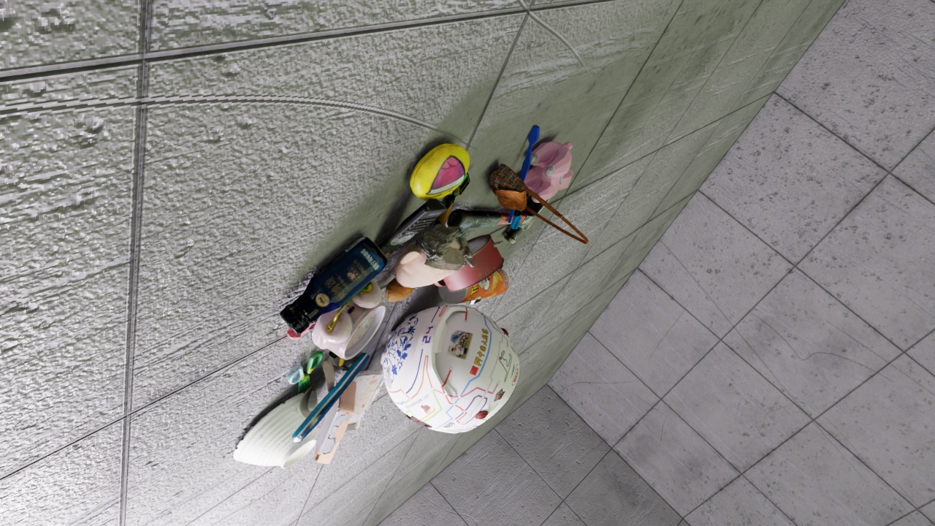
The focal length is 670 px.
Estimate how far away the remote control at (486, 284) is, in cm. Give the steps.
Opposite edges: (467, 303), (507, 276)
Real size across the line of sight: about 10.9 cm
Size in pixels = sqrt((507 - 467)^2 + (303 - 276)^2) = 48 px
Depth = focal length * real size / size in pixels = 670 * 10.9 / 48 = 152.1 cm
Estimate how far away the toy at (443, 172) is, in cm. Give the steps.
Opposite edges: (410, 177), (467, 177)
Real size across the line of sight: about 8.0 cm
Size in pixels = 467 - 410 = 57 px
Depth = focal length * real size / size in pixels = 670 * 8.0 / 57 = 94.0 cm
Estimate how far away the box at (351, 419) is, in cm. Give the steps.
Opposite edges: (380, 371), (314, 459)
Real size across the line of sight: about 22.2 cm
Size in pixels = sqrt((380 - 314)^2 + (459 - 371)^2) = 110 px
Depth = focal length * real size / size in pixels = 670 * 22.2 / 110 = 135.2 cm
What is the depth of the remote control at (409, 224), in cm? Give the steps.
Opposite edges: (384, 253), (442, 202)
Real size across the line of sight: about 11.1 cm
Size in pixels = sqrt((442 - 384)^2 + (253 - 202)^2) = 77 px
Depth = focal length * real size / size in pixels = 670 * 11.1 / 77 = 96.6 cm
